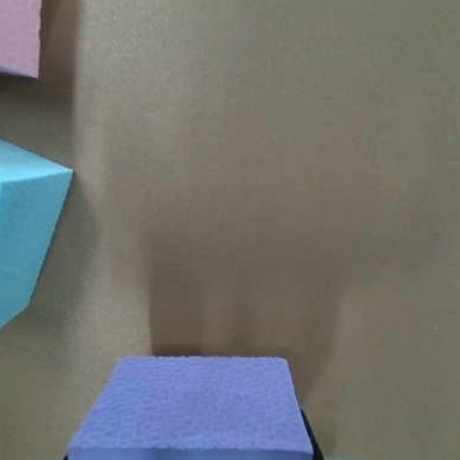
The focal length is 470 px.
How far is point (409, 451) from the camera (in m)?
0.21
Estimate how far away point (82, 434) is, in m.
0.12
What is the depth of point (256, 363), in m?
0.16
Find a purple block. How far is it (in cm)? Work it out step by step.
Location: (192, 451)
Opposite edges: (68, 452), (312, 452)
Apparent span = 312 - 68 = 244 px
Real span ≈ 5.8 cm
Distance from the camera = focal length × real span / apparent span = 470 × 5.8 / 244 = 11.2 cm
